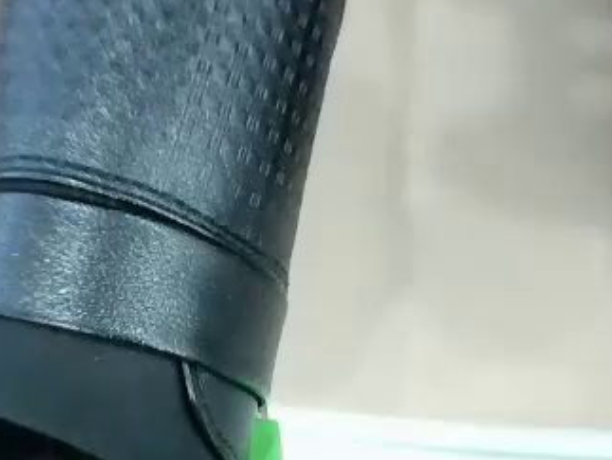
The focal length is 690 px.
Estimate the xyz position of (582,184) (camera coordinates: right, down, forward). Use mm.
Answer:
(119, -20, 279)

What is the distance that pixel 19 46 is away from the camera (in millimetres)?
111

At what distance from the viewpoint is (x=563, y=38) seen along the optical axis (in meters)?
0.263

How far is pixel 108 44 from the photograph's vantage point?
10.7 cm

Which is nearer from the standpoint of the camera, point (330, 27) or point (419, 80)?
point (330, 27)

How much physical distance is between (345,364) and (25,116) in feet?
0.791

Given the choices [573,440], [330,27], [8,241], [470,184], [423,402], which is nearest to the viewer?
[8,241]

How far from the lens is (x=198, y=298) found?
0.106 m

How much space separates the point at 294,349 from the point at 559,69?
176mm

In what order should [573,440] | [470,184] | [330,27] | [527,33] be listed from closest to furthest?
1. [330,27]
2. [527,33]
3. [470,184]
4. [573,440]

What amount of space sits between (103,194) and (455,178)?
210 millimetres

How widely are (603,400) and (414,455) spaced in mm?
209

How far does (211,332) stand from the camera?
0.352ft

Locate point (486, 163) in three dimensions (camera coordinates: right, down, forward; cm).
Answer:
(7.7, -2.8, 28.4)

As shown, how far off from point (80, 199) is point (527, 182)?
22.4 cm

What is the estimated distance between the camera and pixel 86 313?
97mm

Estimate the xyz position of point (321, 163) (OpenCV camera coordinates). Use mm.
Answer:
(7, -29, 296)

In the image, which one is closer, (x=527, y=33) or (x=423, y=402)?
(x=527, y=33)

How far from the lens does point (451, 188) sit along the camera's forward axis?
0.290m

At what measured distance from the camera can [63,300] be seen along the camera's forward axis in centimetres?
9.7

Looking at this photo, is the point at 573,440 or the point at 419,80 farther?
the point at 573,440

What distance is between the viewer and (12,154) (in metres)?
0.106

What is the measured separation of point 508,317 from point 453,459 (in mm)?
222
